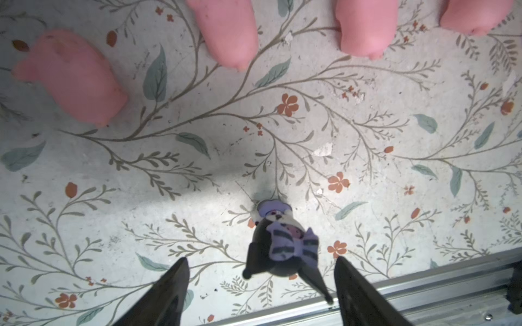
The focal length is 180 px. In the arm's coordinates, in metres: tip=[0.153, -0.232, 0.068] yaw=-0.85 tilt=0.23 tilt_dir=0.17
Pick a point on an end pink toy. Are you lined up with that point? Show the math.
End pink toy: pixel (64, 62)
Spot straight below the gripper: (259, 269)
Error right in the picture ≈ -0.090 m
Error up in the picture ≈ 0.095 m
Picture right, in the arm's axes = (cos(yaw), sin(yaw)) = (cos(-0.85), sin(-0.85)) = (0.660, -0.751)
Picture up, in the arm's axes = (-sin(yaw), cos(yaw)) = (0.751, 0.660)
Move = error right · picture right + error up · picture up = -0.090 · (0.660, -0.751) + 0.095 · (0.751, 0.660) = (0.012, 0.130) m
Target = tip + move = (0.153, -0.232) + (0.012, 0.130) = (0.165, -0.102) m
Length of the move = √(0.012² + 0.130²) = 0.131 m
Lined up (within 0.02 m)? 0.131 ≥ 0.02, so no
